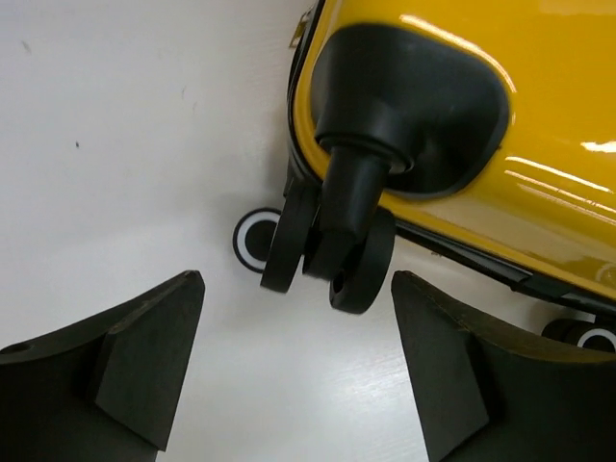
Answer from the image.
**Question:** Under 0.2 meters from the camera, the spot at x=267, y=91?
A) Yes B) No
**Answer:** B

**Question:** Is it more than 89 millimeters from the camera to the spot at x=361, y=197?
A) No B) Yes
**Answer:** B

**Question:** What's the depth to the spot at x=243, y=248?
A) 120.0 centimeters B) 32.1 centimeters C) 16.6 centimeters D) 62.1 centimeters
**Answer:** B

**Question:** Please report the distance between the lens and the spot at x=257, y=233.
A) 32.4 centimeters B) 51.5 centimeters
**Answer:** A

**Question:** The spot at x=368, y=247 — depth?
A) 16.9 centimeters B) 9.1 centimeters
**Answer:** A

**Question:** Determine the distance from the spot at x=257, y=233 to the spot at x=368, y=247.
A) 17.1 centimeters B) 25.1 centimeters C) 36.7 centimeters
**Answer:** A

